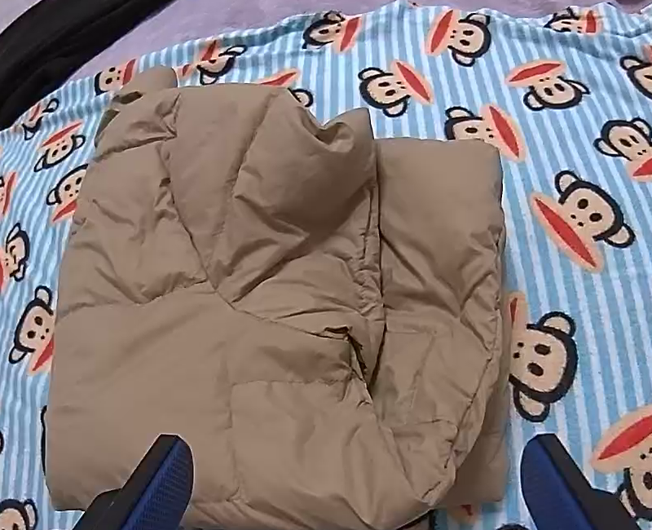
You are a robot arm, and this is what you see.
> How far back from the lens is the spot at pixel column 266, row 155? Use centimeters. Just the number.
27.6
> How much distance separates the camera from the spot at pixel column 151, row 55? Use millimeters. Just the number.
577
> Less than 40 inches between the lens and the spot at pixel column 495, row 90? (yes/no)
Yes
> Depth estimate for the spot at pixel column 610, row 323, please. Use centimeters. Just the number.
31.7
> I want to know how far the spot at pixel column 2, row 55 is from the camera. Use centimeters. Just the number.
69.7
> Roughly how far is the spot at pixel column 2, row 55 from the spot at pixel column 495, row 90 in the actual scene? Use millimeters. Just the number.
798
